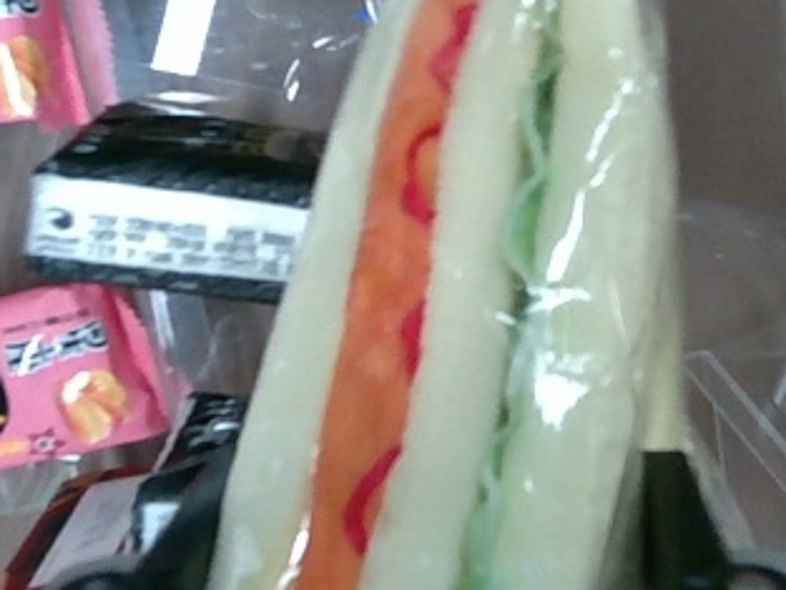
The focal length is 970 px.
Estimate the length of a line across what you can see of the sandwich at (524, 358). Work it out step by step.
Physical size ≈ 6.0 cm
Opposite edges: (279, 315), (677, 385)
Size in the image = √((677 - 279)² + (385 - 315)²) = 404 px
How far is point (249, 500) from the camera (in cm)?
12.8
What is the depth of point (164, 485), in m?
0.204
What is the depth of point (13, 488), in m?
0.337
